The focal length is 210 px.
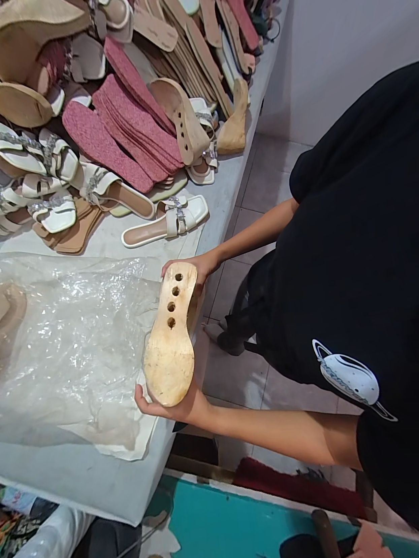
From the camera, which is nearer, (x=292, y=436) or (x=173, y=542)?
(x=292, y=436)

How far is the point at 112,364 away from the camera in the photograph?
18.07 inches

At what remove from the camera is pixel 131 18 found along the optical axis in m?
0.44

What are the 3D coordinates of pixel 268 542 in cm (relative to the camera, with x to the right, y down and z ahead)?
(14.2, 62.7, 49.7)

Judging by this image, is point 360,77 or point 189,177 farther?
point 360,77

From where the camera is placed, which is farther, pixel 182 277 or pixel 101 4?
pixel 101 4

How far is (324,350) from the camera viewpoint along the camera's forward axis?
0.20 meters

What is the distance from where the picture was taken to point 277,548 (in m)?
0.49

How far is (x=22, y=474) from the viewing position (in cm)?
41.1

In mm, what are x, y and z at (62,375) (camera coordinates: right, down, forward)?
(-308, 202, 436)

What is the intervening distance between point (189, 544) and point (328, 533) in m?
0.32

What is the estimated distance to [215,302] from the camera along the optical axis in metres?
1.27

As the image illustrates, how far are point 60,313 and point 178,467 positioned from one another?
0.81 m

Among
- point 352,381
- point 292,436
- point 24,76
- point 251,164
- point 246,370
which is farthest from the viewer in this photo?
point 251,164

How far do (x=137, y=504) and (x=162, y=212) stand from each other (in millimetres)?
641

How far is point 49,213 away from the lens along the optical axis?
53.8cm

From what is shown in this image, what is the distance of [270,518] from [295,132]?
6.224ft

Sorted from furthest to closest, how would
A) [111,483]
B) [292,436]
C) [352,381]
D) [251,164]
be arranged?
[251,164] > [111,483] > [292,436] > [352,381]

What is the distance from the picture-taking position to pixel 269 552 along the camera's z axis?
49.2 cm

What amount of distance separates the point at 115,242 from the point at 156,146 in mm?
274

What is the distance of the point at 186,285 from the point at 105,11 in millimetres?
587

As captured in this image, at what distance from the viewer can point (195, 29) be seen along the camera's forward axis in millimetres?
531

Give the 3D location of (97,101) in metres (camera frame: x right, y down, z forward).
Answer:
(-0.265, -0.421, 0.495)
